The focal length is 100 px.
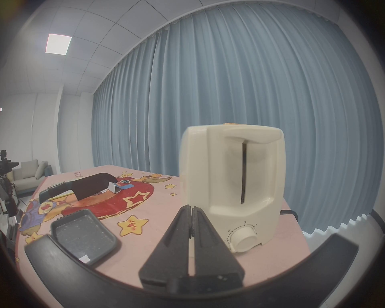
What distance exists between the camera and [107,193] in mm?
271

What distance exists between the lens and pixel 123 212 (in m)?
0.19

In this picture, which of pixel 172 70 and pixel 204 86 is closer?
pixel 204 86

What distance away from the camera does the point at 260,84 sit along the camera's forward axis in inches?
25.15

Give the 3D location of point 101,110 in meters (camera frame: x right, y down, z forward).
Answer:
(-2.280, -1.081, 1.947)

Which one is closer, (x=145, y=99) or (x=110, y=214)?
(x=110, y=214)

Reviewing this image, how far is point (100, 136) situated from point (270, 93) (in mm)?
3149

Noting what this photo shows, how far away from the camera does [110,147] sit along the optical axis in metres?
1.72

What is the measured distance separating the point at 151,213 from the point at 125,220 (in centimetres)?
5.8

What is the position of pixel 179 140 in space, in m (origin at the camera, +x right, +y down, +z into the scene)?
(-0.125, -0.127, 0.971)

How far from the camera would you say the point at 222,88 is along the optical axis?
2.423ft

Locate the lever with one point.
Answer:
[257,135]

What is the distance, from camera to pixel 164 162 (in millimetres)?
1049

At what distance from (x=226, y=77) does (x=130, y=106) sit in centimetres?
132.8

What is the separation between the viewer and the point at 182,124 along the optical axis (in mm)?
933

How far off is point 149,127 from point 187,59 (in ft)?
2.83

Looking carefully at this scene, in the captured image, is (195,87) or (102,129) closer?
(195,87)

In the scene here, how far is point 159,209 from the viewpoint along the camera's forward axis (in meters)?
0.22
